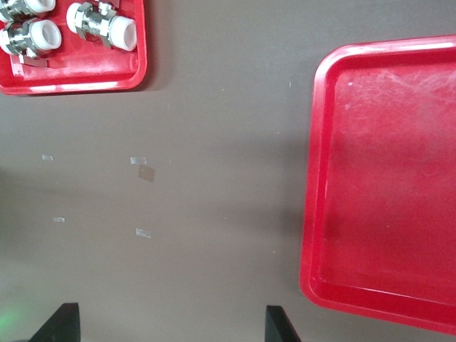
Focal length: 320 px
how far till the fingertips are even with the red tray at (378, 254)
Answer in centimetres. About 24.2 cm, forward only.
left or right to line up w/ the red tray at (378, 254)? That's right.
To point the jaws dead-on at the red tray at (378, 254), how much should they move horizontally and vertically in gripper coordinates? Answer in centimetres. You'd move 25.2 cm to the right and 4.5 cm down.
